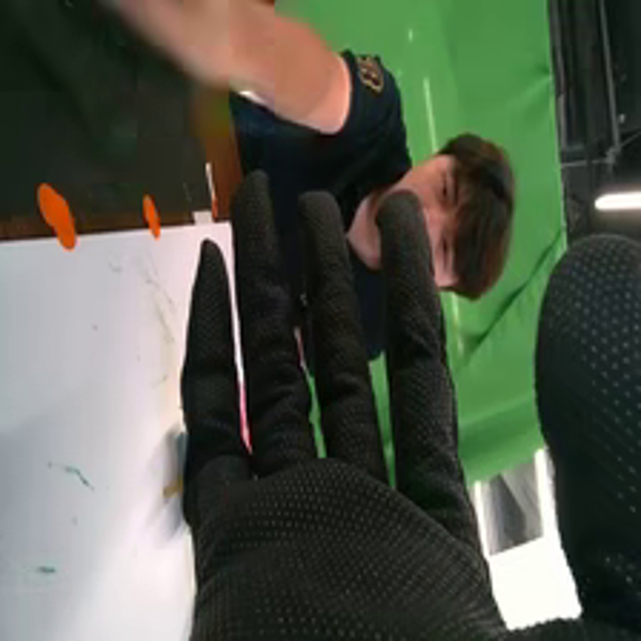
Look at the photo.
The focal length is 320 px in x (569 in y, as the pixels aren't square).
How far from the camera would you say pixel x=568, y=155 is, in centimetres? In this image, the depth of pixel x=568, y=155 is roughly 234.9 cm.
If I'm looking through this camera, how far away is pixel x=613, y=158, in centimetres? From where the picture was taken, pixel x=613, y=158 is about 228.5 cm away.
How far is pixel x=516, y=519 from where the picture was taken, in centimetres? From where the picture was taken, pixel x=516, y=519 is about 303.7 cm away.
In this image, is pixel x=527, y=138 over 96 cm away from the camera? Yes
